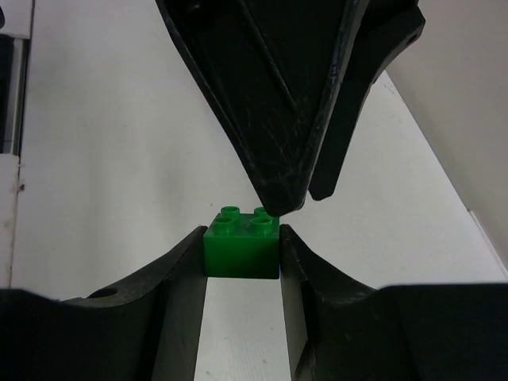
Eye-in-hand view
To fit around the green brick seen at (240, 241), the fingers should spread 1.2 in.
